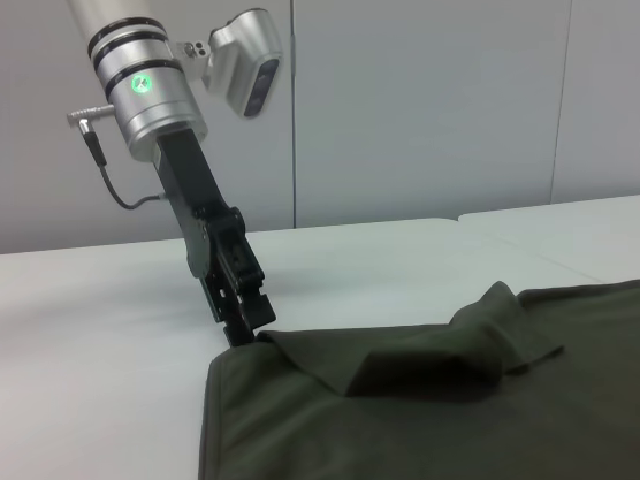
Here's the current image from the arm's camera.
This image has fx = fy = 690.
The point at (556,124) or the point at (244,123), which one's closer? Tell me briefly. The point at (244,123), by the look of it.
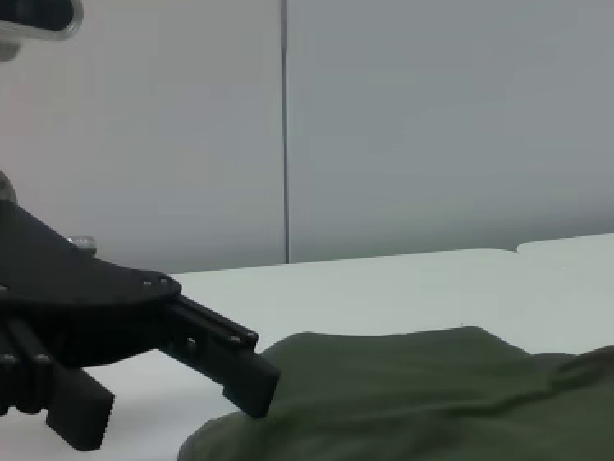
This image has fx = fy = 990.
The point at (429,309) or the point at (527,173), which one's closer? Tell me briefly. The point at (429,309), by the look of it.
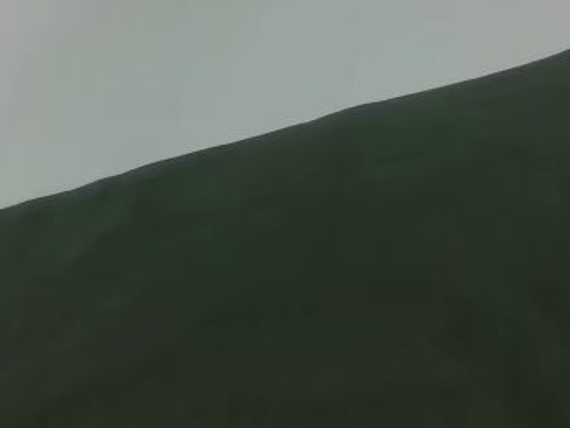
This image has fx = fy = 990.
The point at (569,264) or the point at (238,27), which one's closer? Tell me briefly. The point at (569,264), by the look of it.
